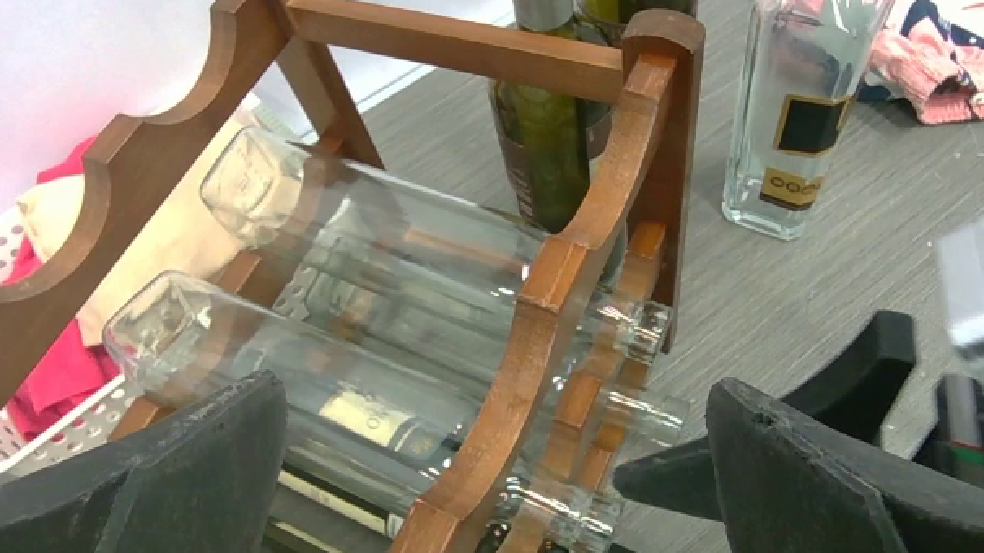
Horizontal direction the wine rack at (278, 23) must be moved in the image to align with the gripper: right.
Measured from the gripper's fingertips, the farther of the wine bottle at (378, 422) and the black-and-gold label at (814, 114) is the black-and-gold label.
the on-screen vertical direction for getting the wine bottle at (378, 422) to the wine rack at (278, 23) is up
